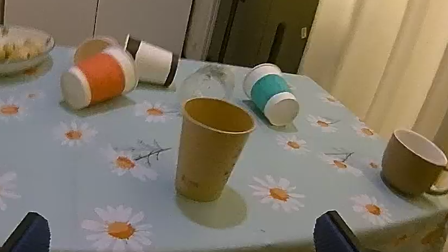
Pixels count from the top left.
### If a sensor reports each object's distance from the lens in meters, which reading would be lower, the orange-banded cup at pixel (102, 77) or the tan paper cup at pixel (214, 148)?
the tan paper cup

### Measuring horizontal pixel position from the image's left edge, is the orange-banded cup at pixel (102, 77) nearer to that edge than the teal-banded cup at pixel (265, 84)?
yes

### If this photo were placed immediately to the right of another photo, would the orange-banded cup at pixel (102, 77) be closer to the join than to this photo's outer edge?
yes

